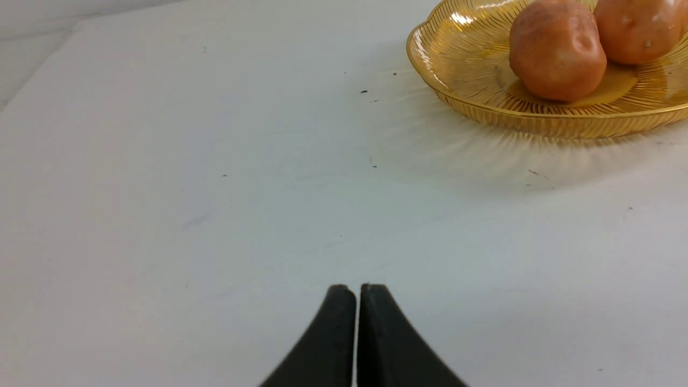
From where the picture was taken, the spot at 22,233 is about 345 mm away.
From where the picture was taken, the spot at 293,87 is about 448 mm away.
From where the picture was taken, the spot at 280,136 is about 393 mm away.
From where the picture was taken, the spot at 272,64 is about 490 mm away.
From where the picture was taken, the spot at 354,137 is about 377 mm away.
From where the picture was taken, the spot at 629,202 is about 286 mm away.
